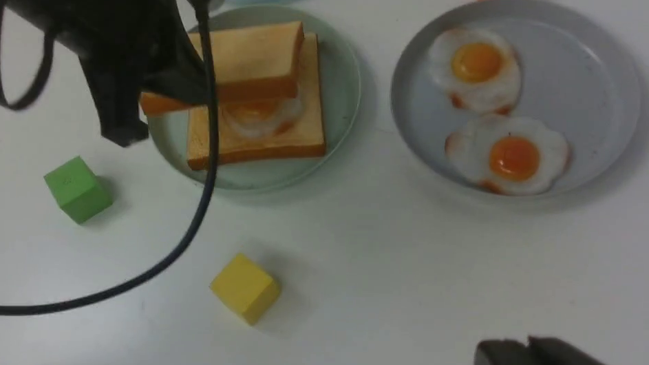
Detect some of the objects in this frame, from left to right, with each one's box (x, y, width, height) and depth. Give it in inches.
green cube: [44, 156, 69, 68]; 20.0 in
light green plate: [148, 6, 213, 186]; 21.4 in
yellow cube: [211, 254, 69, 71]; 17.8 in
fried egg: [221, 91, 83, 48]; 20.5 in
fried egg: [429, 28, 93, 86]; 20.4 in
fried egg: [445, 114, 126, 82]; 19.3 in

